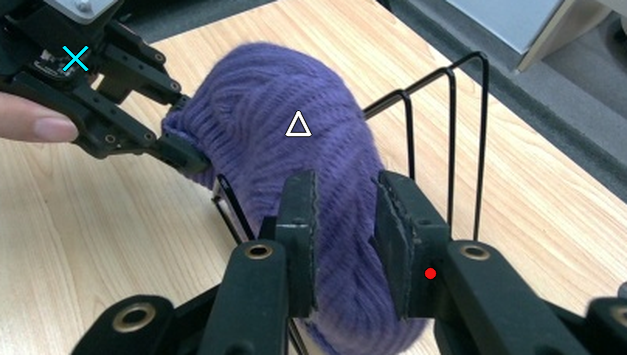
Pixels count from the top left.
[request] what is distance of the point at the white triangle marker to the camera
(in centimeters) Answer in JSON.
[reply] {"value_cm": 15.5}
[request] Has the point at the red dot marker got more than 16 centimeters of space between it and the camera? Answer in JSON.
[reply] {"value": false}
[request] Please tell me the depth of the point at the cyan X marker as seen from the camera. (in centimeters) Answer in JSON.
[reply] {"value_cm": 18.0}
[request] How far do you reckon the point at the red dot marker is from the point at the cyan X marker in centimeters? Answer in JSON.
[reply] {"value_cm": 20.5}
